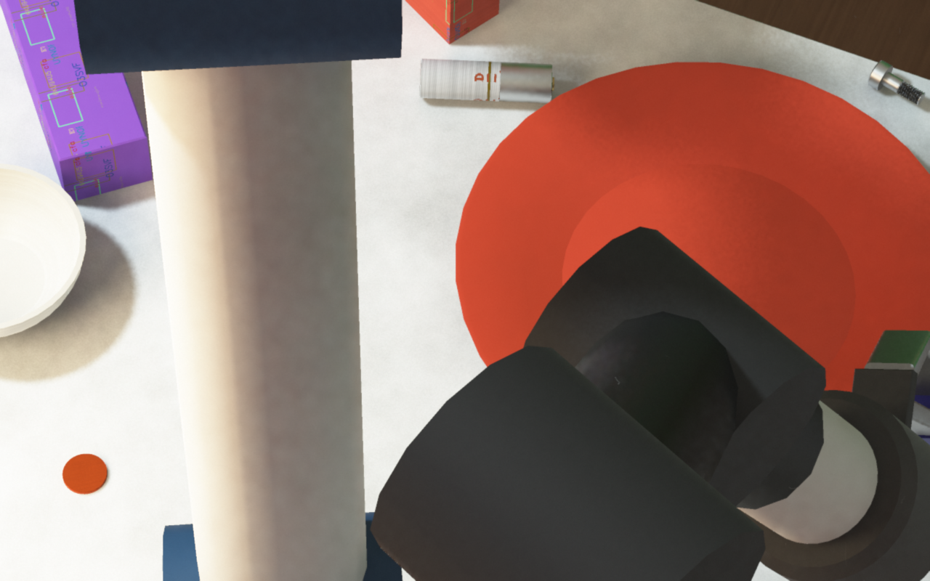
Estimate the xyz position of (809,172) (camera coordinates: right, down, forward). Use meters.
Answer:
(0.180, -0.062, 1.354)

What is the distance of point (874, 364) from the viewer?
100.7 centimetres

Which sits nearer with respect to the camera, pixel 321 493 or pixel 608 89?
pixel 321 493

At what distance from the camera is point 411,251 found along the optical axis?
52.38 inches

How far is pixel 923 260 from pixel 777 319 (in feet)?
0.267

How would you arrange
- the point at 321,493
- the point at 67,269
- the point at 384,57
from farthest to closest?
the point at 67,269 → the point at 321,493 → the point at 384,57

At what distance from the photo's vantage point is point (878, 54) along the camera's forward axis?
2.368 m

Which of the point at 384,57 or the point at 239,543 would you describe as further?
the point at 239,543

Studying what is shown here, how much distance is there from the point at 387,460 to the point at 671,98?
25.9 cm

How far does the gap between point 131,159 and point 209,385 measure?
1.423 feet

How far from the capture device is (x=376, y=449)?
126.7cm

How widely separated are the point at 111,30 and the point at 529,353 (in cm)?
19.0

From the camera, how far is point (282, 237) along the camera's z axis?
85.3cm

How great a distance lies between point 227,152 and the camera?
0.821 m

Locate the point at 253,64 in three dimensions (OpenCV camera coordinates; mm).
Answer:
(-64, -69, 788)

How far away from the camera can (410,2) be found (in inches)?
55.70

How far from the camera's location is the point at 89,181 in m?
1.332
